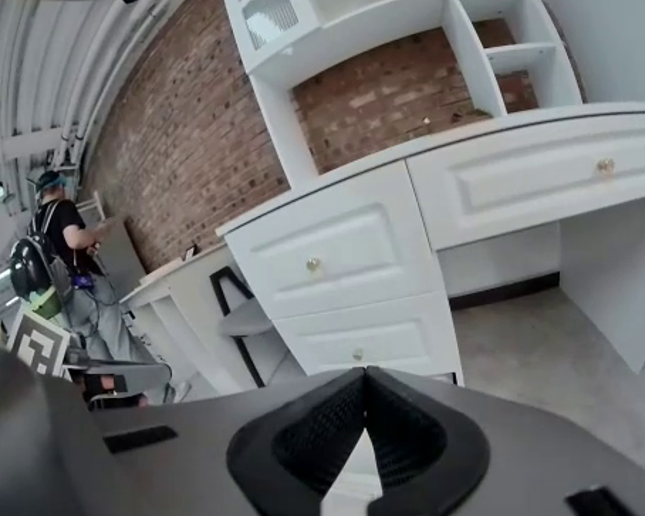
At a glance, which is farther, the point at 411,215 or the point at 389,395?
the point at 411,215

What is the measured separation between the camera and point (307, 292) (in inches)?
16.80

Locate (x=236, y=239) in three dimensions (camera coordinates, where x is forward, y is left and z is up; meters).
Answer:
(0.443, 0.178, 0.038)

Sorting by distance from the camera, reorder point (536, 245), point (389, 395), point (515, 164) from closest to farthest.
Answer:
1. point (389, 395)
2. point (515, 164)
3. point (536, 245)

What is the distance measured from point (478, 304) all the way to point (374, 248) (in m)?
0.913

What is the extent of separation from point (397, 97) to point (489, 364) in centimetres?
113.4

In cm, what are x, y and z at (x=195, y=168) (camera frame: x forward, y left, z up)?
(129.1, 84.0, 57.1)

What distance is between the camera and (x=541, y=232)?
25.44 inches

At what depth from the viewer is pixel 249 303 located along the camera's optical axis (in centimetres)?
98.2

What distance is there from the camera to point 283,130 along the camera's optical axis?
75.9 cm

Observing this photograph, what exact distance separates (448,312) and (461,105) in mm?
853

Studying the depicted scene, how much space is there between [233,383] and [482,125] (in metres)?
1.295

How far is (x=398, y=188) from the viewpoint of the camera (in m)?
0.285

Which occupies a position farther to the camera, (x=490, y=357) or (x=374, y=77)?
(x=374, y=77)

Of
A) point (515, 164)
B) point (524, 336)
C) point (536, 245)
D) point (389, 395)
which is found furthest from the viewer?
point (536, 245)

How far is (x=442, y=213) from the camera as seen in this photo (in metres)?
0.273

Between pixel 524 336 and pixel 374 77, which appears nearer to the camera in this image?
pixel 524 336

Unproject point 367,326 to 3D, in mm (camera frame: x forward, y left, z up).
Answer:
(405, -86, -135)

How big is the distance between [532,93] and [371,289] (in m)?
0.977

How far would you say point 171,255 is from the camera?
1.749 metres

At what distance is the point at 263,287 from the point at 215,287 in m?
0.655

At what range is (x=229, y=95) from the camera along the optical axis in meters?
1.021

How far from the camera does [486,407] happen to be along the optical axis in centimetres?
5.2
